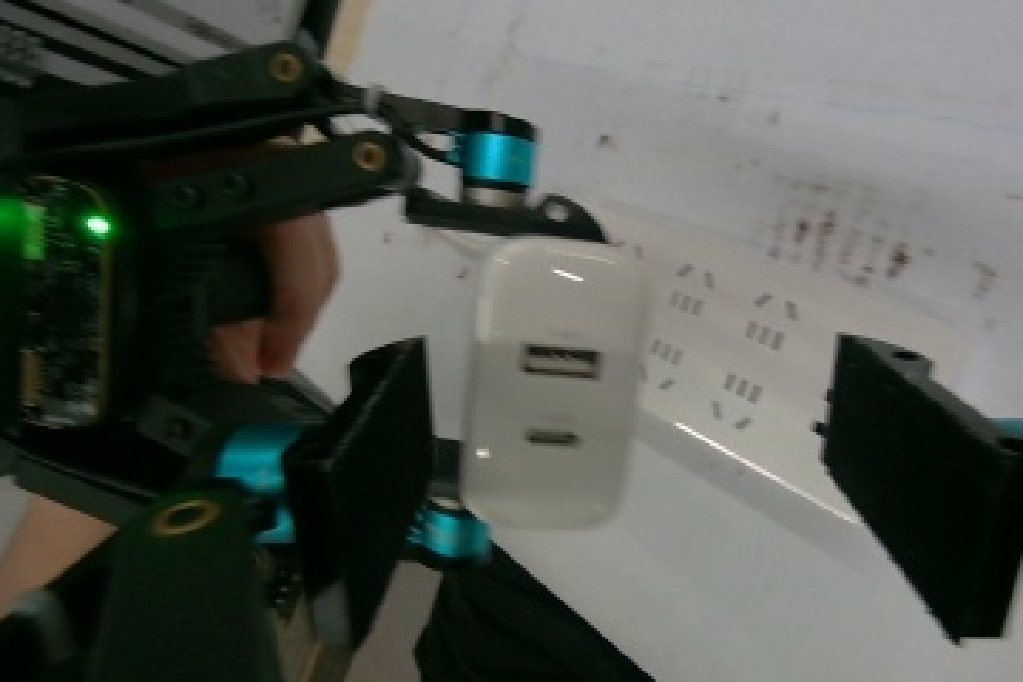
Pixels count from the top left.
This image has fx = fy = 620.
is the white charger over 0.02m wide
(Y/N) -> Y
Give me the range from the camera to the white charger. In m, please. -> 0.114
real length of the white charger, in m? -> 0.056
